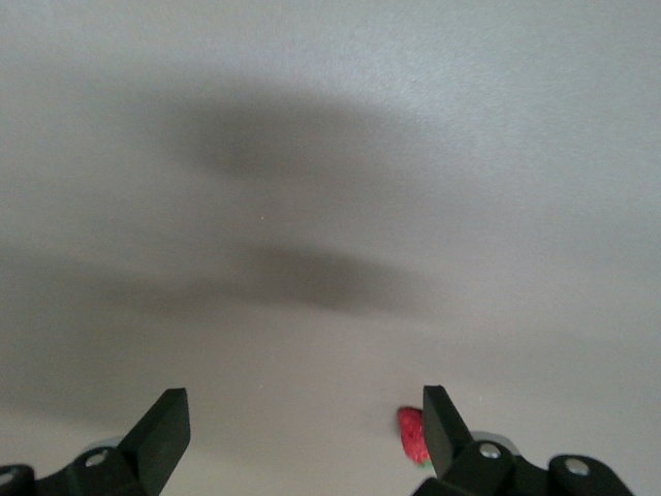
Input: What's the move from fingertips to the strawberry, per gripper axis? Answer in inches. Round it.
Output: right: 3; down: 3; forward: 4
